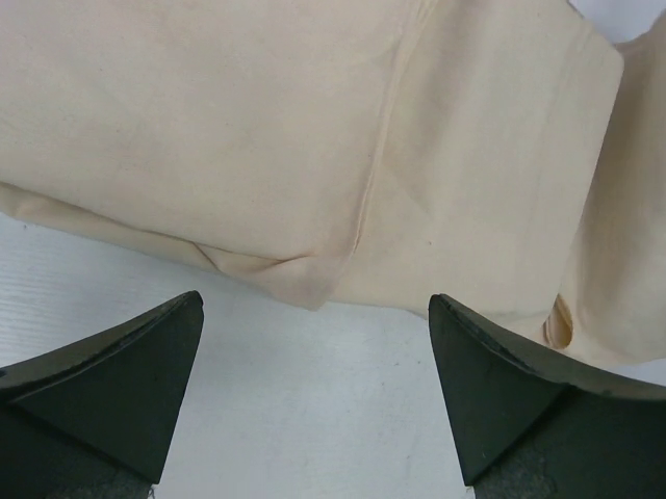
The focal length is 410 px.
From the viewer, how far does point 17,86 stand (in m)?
0.191

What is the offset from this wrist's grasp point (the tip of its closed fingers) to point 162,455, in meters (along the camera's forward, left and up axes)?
(-0.034, 0.043, -0.040)

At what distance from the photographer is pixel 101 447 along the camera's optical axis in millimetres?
85

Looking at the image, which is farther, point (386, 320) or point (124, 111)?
point (386, 320)

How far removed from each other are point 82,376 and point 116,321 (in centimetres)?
16.6

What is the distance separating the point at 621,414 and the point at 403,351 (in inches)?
11.54

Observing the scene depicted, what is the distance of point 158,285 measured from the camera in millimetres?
235

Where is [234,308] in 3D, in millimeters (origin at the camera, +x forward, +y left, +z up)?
(260, 61, -34)

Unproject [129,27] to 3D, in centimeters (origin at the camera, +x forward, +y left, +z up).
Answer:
(21.1, 10.5, 11.8)

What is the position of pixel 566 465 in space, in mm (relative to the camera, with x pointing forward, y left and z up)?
(65, -38, -34)

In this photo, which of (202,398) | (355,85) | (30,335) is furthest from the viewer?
(355,85)

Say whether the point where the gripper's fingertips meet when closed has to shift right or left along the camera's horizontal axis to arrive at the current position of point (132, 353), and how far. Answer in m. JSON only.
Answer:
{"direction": "left", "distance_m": 0.043}

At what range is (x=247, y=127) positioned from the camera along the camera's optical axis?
0.815 ft

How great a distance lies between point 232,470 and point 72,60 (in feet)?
0.858

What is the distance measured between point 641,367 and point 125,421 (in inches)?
26.80

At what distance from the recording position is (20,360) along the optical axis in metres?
0.206

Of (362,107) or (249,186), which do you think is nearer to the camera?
(249,186)

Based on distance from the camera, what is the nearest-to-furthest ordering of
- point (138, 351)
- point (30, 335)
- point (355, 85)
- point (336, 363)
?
1. point (138, 351)
2. point (30, 335)
3. point (355, 85)
4. point (336, 363)

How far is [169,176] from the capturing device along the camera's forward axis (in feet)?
0.752

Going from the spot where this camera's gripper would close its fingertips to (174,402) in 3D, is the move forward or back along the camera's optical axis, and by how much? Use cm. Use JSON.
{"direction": "back", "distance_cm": 2.6}

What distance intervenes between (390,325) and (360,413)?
0.073 metres

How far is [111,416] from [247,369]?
18.7 cm

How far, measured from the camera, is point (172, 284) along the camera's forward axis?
239mm

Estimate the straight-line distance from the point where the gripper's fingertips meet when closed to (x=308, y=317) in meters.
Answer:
0.142

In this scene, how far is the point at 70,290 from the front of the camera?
0.214m

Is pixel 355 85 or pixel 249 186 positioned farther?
pixel 355 85

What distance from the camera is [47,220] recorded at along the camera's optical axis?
204mm
